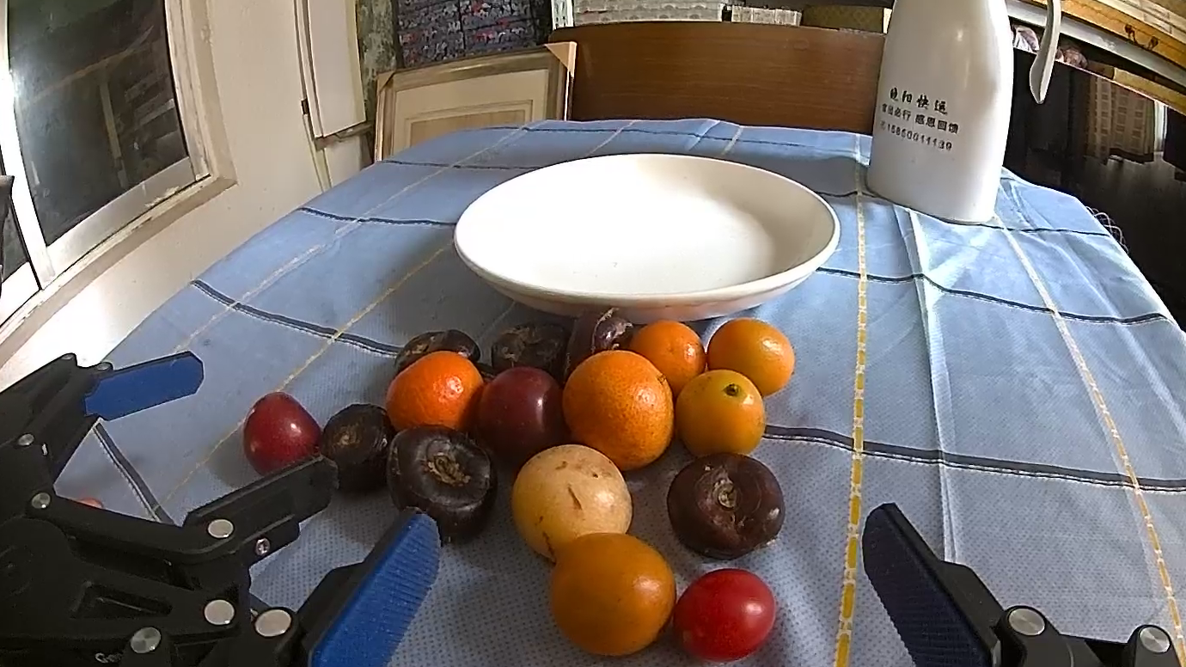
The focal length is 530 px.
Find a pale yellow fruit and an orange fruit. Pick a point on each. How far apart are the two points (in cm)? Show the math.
Pale yellow fruit: at (571, 492), depth: about 16.8 cm
Orange fruit: at (618, 399), depth: about 19.2 cm
Gap in the image plane: about 3.2 cm
Depth gap = 19.2 - 16.8 = 2.4 cm
Distance = sqrt(gap in the image plane^2 + depth gap^2) = sqrt(3.2^2 + 2.4^2) = 4.0 cm
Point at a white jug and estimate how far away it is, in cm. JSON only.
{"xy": [943, 107], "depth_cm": 37.8}
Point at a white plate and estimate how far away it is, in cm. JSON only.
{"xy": [651, 235], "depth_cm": 38.0}
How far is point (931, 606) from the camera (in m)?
0.077
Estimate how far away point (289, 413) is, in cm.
19.4
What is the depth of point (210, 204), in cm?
94.6
